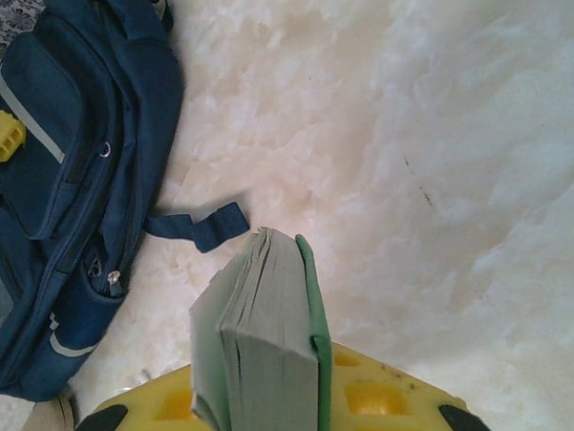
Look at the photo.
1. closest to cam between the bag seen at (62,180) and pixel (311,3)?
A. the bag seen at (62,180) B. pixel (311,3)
B
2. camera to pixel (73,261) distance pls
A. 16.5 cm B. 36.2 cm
B
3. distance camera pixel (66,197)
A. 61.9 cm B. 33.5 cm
B
